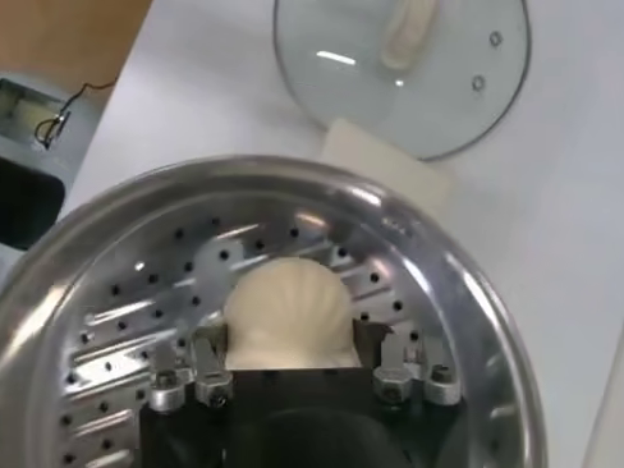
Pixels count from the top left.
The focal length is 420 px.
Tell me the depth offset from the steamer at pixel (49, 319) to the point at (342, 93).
8.2 in.
